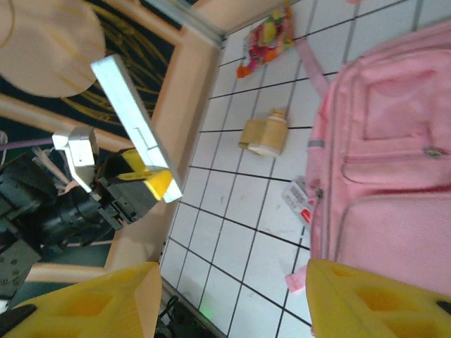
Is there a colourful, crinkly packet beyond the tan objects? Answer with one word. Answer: Yes
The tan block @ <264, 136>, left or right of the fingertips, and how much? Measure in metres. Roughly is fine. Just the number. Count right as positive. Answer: 0.07
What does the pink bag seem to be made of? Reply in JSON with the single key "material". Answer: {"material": "fabric"}
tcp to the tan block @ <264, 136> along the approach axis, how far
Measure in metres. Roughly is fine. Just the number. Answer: 0.41
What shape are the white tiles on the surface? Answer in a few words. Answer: Square or rectangular
